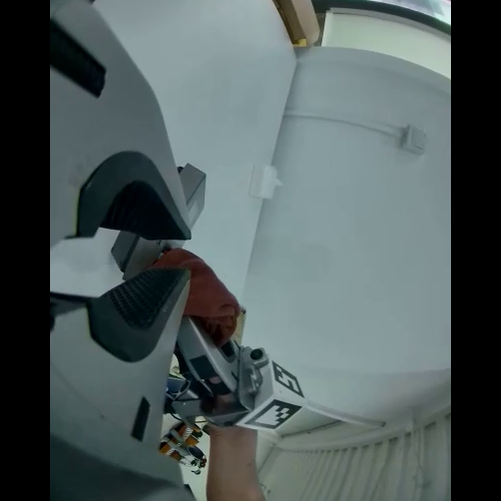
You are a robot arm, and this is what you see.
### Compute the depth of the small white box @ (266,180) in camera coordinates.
Roughly 42.4 centimetres.

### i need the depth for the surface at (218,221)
Roughly 39.3 centimetres.

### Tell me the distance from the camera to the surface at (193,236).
Roughly 33.7 centimetres.

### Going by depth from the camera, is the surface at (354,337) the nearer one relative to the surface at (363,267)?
No.

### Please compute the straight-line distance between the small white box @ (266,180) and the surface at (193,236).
Roughly 26.5 centimetres.

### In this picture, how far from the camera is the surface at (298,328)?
Roughly 72.9 centimetres.

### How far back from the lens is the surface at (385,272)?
Roughly 45.3 centimetres.

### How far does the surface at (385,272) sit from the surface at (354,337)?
Roughly 37.8 centimetres.

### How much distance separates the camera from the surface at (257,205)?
Roughly 53.8 centimetres.

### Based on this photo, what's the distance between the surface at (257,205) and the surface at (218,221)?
Roughly 20.5 centimetres.

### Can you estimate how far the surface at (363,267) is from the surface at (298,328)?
Roughly 46.3 centimetres.

